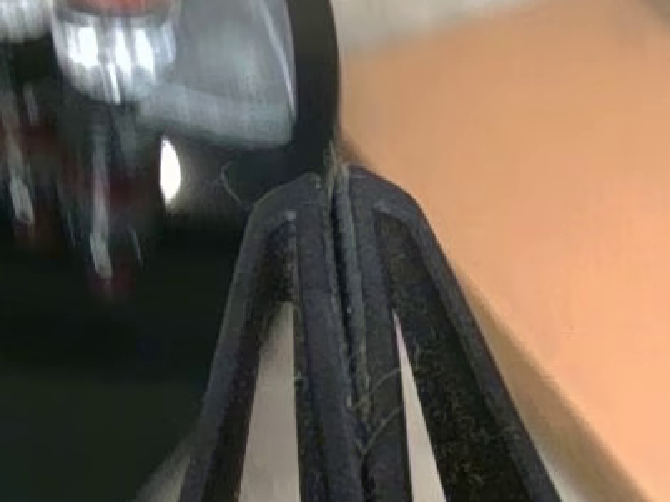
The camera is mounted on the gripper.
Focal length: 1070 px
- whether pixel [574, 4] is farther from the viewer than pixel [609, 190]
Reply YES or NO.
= YES
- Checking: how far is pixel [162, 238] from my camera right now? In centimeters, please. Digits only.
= 50.1
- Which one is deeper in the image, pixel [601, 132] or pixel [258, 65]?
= pixel [601, 132]
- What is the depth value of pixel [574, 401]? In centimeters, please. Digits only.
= 94.0
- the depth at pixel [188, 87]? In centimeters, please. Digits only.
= 56.1
